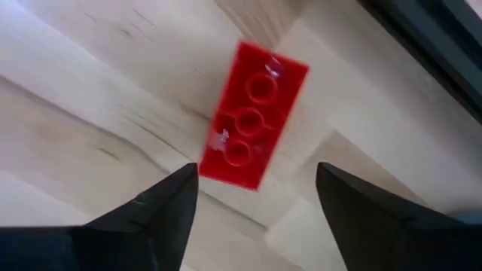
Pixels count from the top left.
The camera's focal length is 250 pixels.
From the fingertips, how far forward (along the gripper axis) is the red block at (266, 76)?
11 millimetres.
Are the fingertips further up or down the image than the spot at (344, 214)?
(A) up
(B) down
A
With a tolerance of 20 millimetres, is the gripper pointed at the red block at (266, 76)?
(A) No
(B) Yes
A
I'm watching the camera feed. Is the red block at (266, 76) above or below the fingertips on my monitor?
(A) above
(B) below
A
